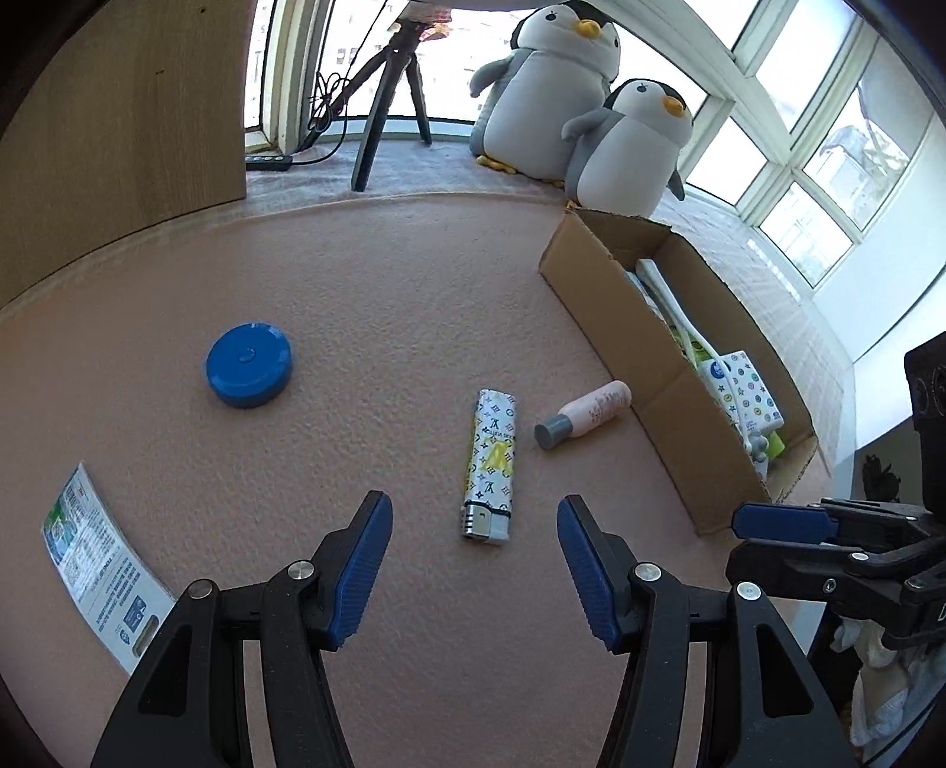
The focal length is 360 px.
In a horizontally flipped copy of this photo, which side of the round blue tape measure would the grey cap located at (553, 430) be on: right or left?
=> left
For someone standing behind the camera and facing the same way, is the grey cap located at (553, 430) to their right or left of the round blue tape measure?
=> right
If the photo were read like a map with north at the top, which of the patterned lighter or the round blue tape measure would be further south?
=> the patterned lighter
